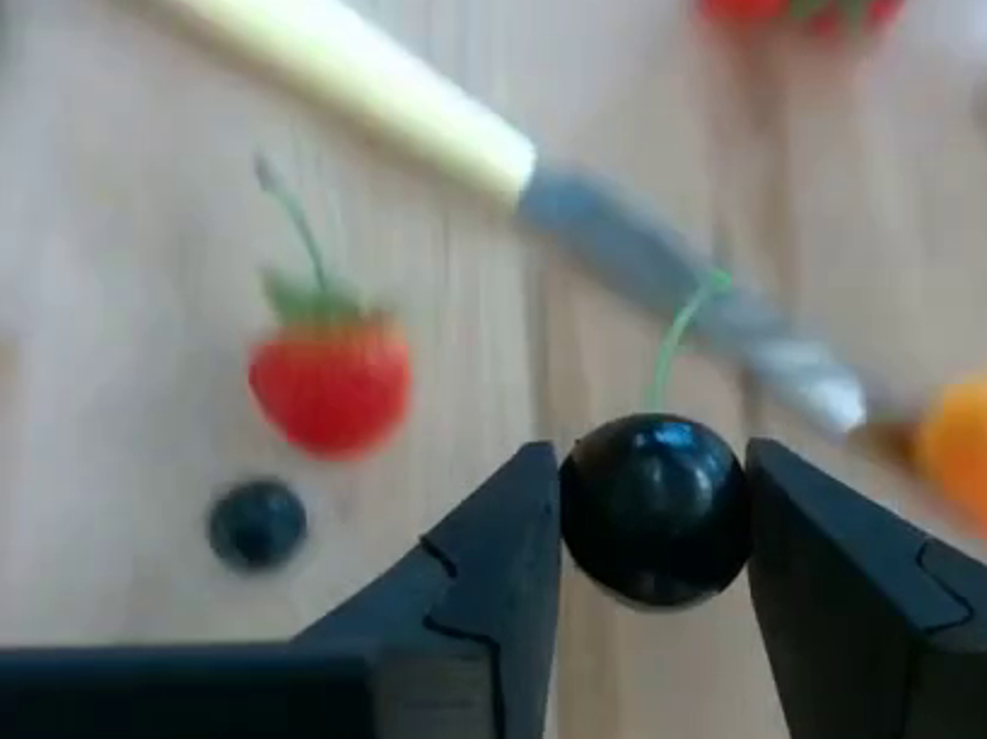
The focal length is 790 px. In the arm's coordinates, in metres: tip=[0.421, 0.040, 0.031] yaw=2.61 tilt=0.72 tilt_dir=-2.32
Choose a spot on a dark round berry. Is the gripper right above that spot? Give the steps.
Dark round berry: at (652, 505)
Spot straight below the gripper: (664, 483)
Gap right in the picture ≈ -0.006 m
Gap up in the picture ≈ -0.006 m
Picture right, in the arm's axes = (cos(yaw), sin(yaw)) = (cos(2.61), sin(2.61)) = (-0.862, 0.507)
Picture up, in the arm's axes = (-sin(yaw), cos(yaw)) = (-0.507, -0.862)
Move = gap right × picture right + gap up × picture up = -0.006 × (-0.862, 0.507) + (-0.006) × (-0.507, -0.862) = (0.008, 0.002) m
New position = tip + move = (0.421, 0.040) + (0.008, 0.002) = (0.429, 0.042) m
Distance to move = √(0.008² + 0.002²) = 0.008 m
Lined up (within 0.02 m)? 0.008 < 0.02, so yes
